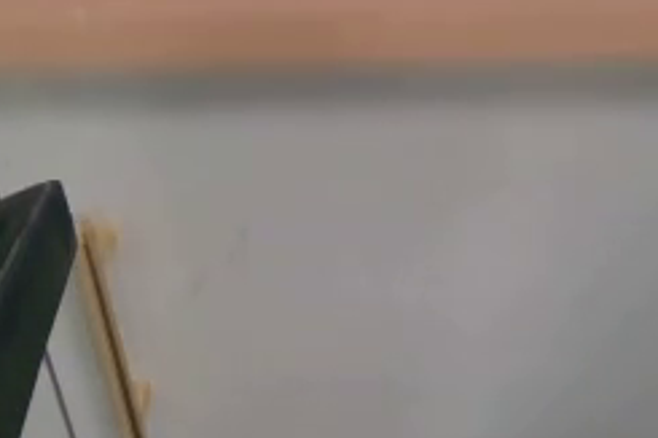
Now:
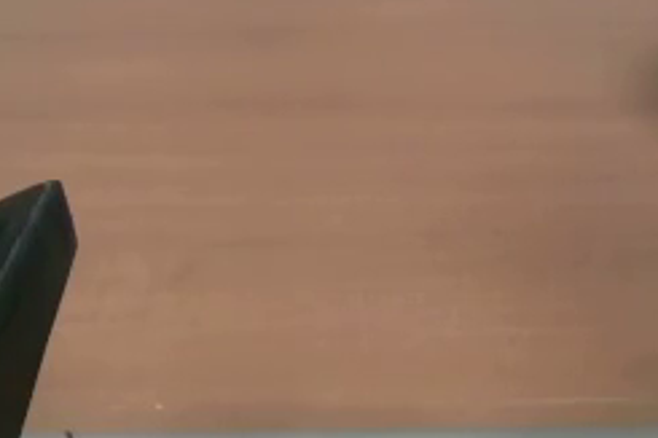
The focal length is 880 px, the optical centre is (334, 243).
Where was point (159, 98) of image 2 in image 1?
out of view
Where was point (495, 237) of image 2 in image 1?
out of view
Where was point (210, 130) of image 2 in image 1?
out of view
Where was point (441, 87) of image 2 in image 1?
out of view
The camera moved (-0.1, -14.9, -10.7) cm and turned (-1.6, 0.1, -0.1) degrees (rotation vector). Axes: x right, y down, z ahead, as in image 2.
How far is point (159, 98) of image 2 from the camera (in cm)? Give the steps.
In image 1: out of view, so can't triangulate
Estimated depth ≈ 55.6 cm
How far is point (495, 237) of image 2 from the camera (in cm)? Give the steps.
In image 1: out of view, so can't triangulate
Estimated depth ≈ 44.5 cm
